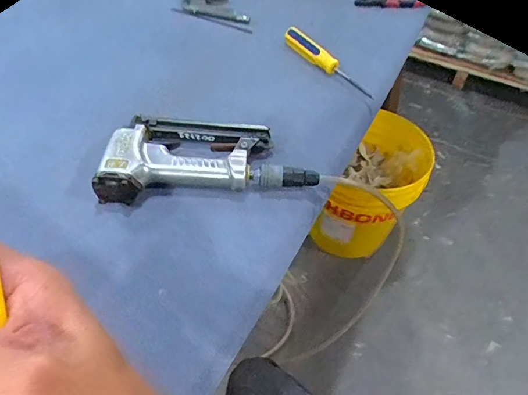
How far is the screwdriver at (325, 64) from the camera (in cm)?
65.9
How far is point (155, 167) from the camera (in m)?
0.482
